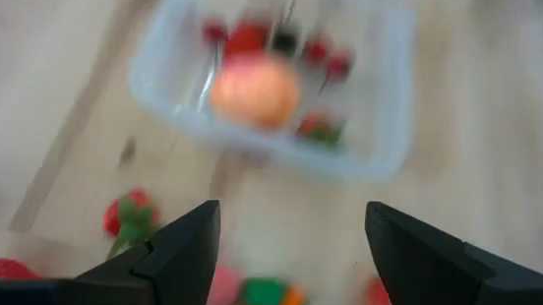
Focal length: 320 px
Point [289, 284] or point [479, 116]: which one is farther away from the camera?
point [479, 116]
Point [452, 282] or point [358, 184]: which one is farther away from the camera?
point [358, 184]
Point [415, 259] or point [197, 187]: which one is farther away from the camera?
point [197, 187]
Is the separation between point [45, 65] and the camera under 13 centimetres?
no
